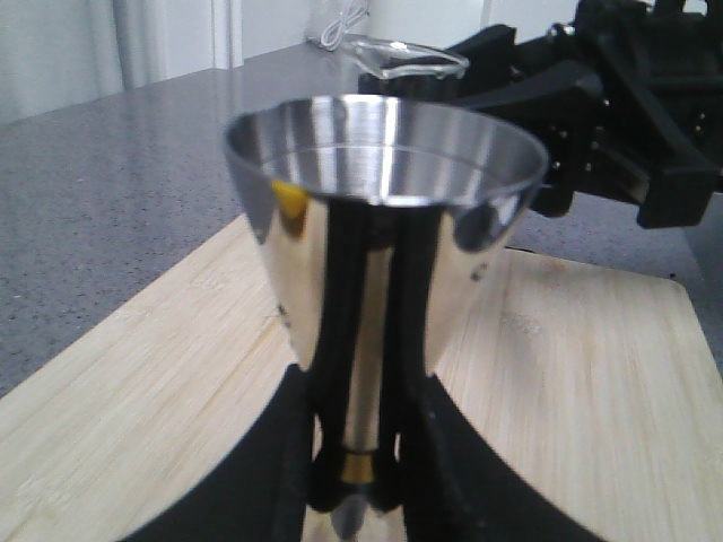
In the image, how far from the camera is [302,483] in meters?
0.076

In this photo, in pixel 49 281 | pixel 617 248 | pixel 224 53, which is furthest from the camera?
pixel 224 53

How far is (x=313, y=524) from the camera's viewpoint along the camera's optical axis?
0.065 metres

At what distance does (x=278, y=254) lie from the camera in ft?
0.247

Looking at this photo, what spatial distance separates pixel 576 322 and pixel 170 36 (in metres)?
0.680

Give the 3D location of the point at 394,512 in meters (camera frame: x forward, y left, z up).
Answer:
(0.068, -0.004, -0.032)

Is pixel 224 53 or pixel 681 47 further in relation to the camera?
pixel 224 53

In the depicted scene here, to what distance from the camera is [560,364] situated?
257 mm

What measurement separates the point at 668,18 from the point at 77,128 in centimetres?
52.3

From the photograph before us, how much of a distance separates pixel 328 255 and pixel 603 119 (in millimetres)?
156

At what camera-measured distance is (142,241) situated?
0.366 meters

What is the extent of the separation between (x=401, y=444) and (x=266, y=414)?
0.022 meters

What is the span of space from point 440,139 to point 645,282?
0.886 feet

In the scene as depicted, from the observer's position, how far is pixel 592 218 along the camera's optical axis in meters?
0.462

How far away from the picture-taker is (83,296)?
1.005ft

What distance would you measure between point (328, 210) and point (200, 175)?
1.427ft

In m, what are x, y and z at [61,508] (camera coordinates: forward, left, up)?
(0.175, 0.094, -0.081)

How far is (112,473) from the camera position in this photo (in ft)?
0.617

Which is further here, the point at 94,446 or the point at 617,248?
the point at 617,248

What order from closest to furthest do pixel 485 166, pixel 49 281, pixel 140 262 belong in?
pixel 485 166, pixel 49 281, pixel 140 262

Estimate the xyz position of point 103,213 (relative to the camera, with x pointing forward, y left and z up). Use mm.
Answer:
(396, 183, 24)

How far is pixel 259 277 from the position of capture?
0.303 m

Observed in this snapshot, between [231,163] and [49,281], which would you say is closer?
[231,163]
